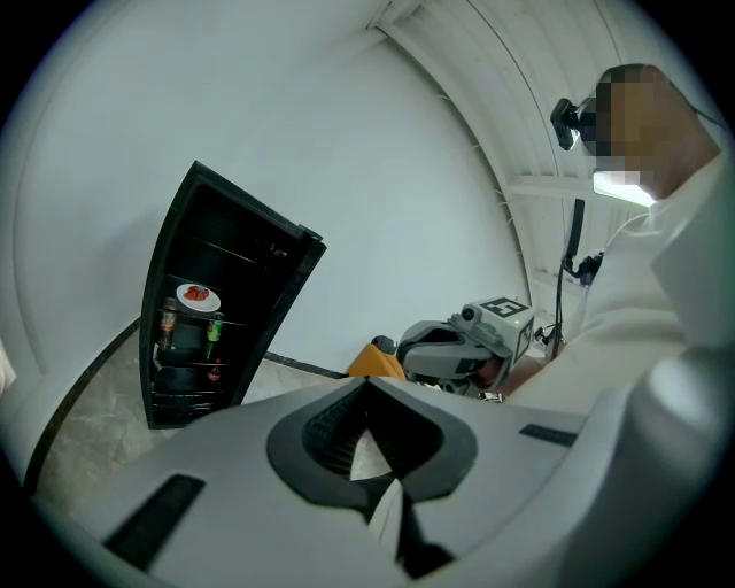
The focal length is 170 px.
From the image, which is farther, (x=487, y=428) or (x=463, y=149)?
(x=463, y=149)

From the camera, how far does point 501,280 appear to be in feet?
6.916

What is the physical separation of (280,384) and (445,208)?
194.6 cm

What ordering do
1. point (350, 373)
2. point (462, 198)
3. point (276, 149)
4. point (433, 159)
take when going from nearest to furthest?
point (276, 149)
point (433, 159)
point (462, 198)
point (350, 373)

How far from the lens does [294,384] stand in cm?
123.5

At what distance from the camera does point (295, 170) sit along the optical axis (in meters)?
0.854

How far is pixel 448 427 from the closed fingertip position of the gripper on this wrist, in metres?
0.062

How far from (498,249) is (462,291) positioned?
77.6cm

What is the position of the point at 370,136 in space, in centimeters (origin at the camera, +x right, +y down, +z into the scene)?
(1.6, -104.6, 90.9)

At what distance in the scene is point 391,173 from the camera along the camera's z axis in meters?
1.065

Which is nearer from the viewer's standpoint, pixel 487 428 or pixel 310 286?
pixel 487 428

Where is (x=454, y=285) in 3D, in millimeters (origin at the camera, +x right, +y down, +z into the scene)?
(914, -96, 1728)

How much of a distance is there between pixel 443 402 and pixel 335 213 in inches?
45.57

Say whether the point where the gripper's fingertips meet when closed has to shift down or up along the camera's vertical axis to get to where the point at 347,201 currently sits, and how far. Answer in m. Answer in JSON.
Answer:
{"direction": "up", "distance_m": 0.655}

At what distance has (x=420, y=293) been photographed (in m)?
1.585

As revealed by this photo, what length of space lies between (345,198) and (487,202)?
152.6cm

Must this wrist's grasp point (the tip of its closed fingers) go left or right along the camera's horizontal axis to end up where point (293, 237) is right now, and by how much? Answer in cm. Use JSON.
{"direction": "left", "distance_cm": 22.3}

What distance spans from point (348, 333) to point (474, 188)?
5.962 ft

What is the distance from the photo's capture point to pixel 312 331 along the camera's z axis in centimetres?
132.2

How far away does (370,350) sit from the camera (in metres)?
1.543

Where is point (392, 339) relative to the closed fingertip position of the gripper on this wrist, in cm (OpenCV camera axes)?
(23.2, 39.4, 156.9)

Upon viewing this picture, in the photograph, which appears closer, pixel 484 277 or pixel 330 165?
pixel 330 165

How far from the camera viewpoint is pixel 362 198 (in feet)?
3.494

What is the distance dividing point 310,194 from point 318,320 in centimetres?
89.2

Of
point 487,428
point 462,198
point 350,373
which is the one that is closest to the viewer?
point 487,428

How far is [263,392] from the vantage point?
3.198ft

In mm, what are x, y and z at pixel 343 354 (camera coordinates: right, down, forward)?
(-220, 552, 1538)
